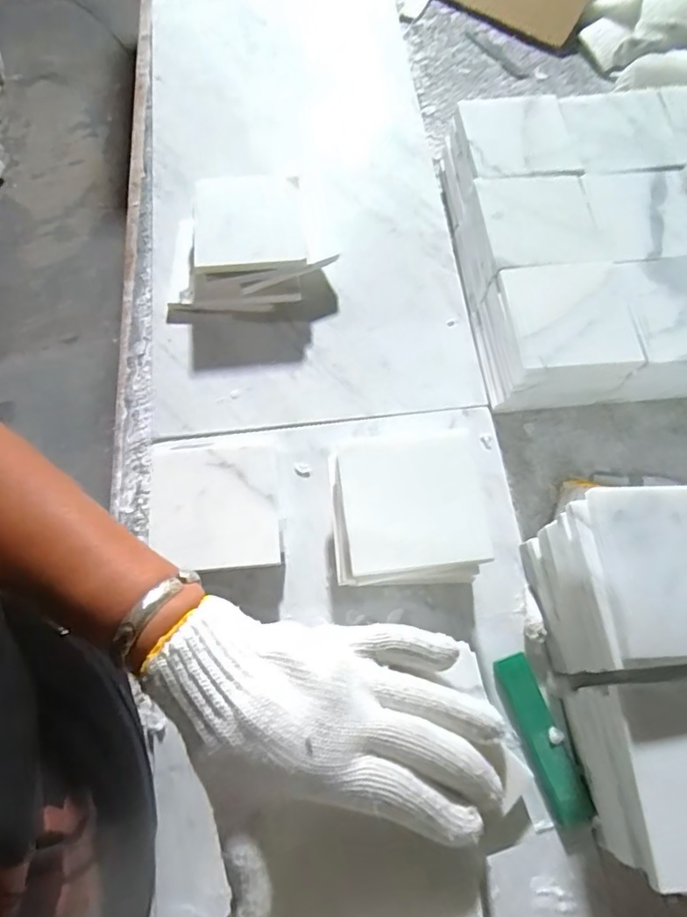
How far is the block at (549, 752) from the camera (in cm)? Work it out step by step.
Edge pixels: (507, 656), (579, 825)
Actual span ≈ 13.4 cm
Span in the image = √((579 − 507)² + (825 − 656)²) = 184 px
Focal length ≈ 560 px
Depth = focal length × actual span / span in the image = 560 × 13.4 / 184 = 40.8 cm
